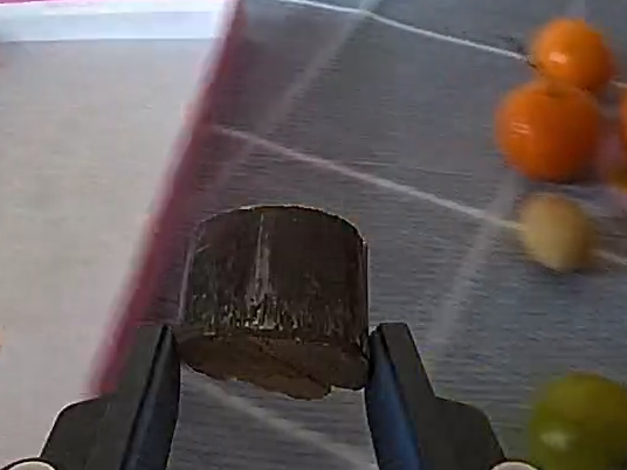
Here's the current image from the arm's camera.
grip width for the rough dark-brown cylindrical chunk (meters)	0.031
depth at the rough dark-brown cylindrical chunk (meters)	0.113
